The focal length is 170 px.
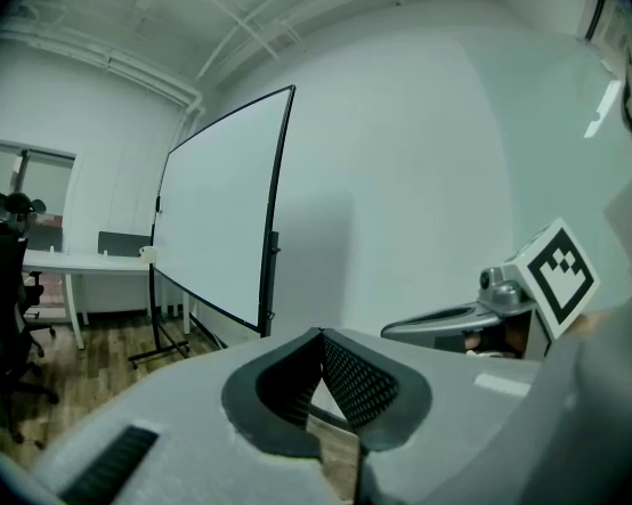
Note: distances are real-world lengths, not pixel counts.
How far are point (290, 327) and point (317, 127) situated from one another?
132.5cm

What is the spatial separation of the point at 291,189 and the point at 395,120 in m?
0.74

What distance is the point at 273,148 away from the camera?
0.51m

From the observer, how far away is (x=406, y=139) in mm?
714

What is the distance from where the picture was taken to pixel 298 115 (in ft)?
3.59

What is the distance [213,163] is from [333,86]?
1.04m

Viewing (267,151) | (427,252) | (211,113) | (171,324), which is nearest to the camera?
(267,151)

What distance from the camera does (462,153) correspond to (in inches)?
22.77

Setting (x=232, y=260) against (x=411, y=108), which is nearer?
(x=232, y=260)

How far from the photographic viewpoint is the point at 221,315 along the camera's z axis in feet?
4.83

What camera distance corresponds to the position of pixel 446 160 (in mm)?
620

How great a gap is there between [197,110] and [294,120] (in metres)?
1.91

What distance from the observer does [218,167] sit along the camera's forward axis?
65.0cm

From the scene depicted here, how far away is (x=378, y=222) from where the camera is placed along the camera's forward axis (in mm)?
786

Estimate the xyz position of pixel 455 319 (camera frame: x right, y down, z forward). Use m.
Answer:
(0.124, 0.061, 0.123)

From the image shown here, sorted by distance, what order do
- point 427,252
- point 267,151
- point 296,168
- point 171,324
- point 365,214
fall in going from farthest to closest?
1. point 171,324
2. point 296,168
3. point 365,214
4. point 427,252
5. point 267,151

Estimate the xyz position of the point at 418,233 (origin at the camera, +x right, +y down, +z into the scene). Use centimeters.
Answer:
(45.4, -8.4, 69.3)

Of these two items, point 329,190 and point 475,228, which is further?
point 329,190

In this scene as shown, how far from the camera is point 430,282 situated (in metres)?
0.66

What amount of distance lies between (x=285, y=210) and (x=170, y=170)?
0.92m

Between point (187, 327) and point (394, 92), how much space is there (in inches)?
107.28

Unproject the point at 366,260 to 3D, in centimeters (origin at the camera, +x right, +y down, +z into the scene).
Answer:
(24.4, 3.9, 80.8)

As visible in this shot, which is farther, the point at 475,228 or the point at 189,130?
the point at 189,130
